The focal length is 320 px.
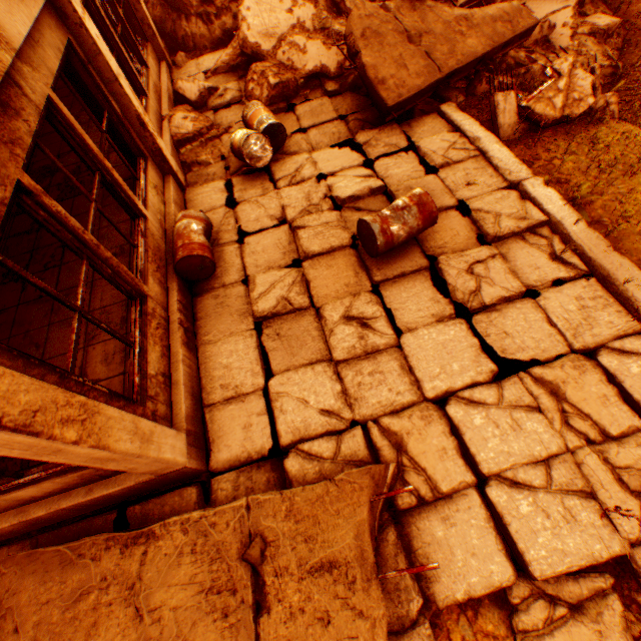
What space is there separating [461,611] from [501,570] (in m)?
0.50

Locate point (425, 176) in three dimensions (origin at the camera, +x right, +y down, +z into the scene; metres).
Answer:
(1.68, -2.31, 5.14)

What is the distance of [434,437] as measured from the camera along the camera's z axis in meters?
3.27

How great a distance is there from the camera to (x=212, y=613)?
8.12ft

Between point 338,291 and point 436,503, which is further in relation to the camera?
point 338,291

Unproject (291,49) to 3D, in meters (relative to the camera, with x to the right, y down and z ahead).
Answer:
(-0.63, -5.97, 7.06)

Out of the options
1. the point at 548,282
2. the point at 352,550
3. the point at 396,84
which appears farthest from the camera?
the point at 396,84

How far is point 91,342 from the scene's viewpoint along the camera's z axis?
409 centimetres

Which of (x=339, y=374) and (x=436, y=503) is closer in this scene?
(x=436, y=503)

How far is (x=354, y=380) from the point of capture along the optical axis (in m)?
3.72

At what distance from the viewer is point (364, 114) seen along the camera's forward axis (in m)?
6.48

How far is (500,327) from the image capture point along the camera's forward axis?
376 cm

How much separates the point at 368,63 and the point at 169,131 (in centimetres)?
402

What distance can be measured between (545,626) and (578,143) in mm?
6505

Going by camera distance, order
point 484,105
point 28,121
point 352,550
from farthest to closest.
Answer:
point 484,105
point 28,121
point 352,550

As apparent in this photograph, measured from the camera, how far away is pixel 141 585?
8.66 ft

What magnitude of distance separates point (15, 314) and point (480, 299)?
629cm

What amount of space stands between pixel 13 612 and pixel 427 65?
8.83 m

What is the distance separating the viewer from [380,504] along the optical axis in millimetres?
2938

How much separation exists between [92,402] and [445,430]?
3.11 m

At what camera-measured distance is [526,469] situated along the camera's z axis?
302 cm

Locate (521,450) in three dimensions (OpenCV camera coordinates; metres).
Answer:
(1.93, 1.25, 3.08)

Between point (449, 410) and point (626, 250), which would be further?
point (626, 250)
